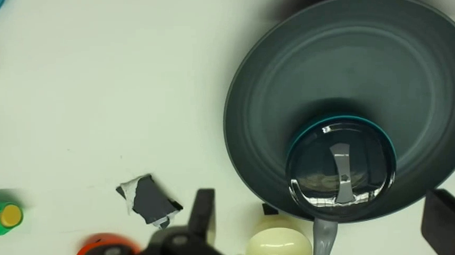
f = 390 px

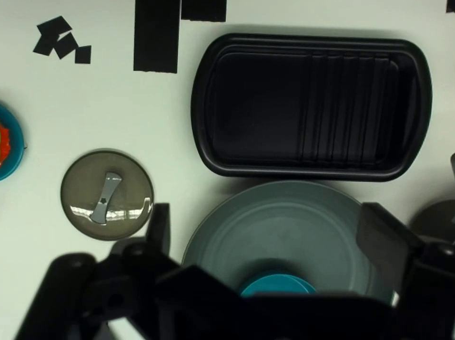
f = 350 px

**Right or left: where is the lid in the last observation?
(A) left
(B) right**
A

